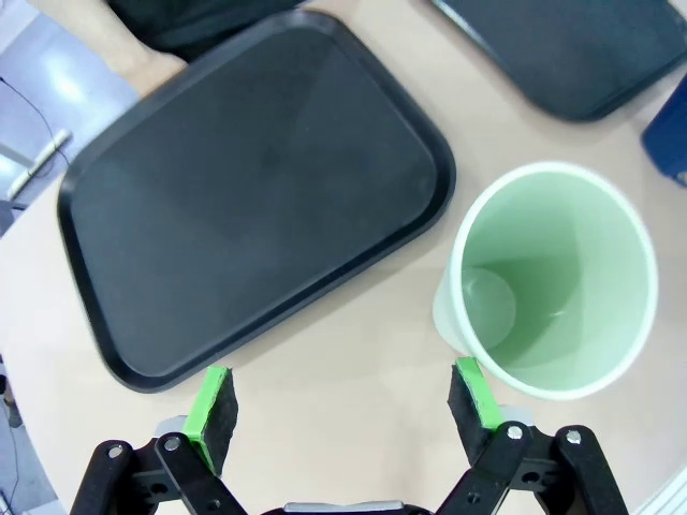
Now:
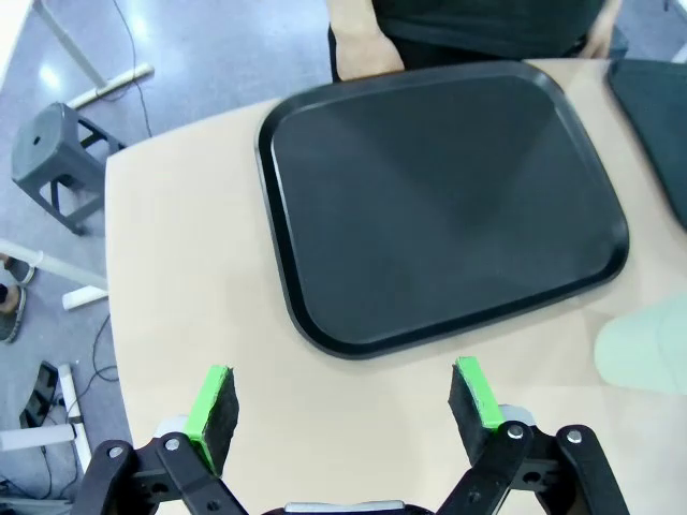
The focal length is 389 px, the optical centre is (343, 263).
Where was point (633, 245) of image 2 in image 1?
[472, 164]
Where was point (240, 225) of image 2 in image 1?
[68, 292]
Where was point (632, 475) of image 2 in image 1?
hidden
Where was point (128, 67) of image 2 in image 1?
[47, 140]
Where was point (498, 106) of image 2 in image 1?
[263, 74]
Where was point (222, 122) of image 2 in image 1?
[43, 203]
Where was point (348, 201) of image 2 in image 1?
[132, 240]
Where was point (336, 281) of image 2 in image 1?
[137, 320]
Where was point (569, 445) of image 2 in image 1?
on the gripper
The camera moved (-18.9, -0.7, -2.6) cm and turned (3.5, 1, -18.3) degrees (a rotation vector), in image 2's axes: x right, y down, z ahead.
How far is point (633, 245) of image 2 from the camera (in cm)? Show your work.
In image 1: (472, 164)
Lens distortion: too large to triangulate
Depth: about 32.7 cm
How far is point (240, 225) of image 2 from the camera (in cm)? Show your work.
In image 1: (68, 292)
Lens distortion: too large to triangulate
Depth: about 34.5 cm
